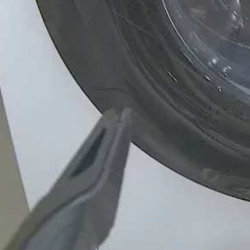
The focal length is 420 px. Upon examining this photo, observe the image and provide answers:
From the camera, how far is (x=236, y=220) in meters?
0.55

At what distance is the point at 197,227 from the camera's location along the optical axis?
565mm

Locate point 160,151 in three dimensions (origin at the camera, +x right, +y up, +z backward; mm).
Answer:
(37, -29, -444)

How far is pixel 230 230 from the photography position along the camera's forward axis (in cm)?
56.1

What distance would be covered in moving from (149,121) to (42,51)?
12.5 cm

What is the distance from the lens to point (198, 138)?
0.43 meters

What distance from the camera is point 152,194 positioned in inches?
21.09

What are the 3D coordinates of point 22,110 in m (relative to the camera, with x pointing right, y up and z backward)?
(-0.107, 0.016, -0.483)

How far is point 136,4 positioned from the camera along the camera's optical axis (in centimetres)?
38.0

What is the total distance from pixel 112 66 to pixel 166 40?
0.06m

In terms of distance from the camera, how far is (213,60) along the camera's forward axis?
43.3 cm

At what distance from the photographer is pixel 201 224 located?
56.2 centimetres

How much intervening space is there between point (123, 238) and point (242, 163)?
0.23m

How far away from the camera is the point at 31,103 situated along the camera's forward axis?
1.560 feet

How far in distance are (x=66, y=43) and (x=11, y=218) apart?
0.46 metres

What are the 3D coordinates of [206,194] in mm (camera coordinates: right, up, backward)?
(102, -88, -524)
